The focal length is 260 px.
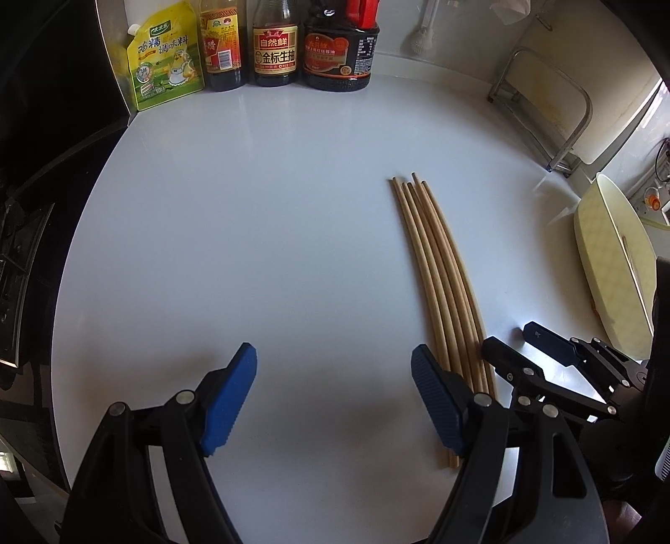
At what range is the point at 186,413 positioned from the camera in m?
0.066

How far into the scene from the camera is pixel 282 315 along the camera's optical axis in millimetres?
161

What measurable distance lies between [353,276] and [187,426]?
0.454 ft

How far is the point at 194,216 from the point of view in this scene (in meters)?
0.185

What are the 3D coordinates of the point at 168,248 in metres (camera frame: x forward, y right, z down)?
(0.171, -0.131, -0.025)

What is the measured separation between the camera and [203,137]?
22.7 cm

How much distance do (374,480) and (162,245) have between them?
230 mm

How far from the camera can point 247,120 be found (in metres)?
0.243

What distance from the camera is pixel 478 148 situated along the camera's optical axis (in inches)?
10.56

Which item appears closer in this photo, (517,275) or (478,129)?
(517,275)

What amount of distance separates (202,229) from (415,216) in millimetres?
172

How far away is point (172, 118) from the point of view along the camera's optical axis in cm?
24.6

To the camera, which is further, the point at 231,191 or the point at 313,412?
the point at 231,191

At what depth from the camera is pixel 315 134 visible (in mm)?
237

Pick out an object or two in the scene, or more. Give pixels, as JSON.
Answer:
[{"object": "yellow seasoning pouch", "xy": [166, 71]}]

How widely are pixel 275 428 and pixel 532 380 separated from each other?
0.150 meters

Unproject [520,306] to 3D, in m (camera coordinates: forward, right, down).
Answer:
(0.181, 0.164, 0.023)
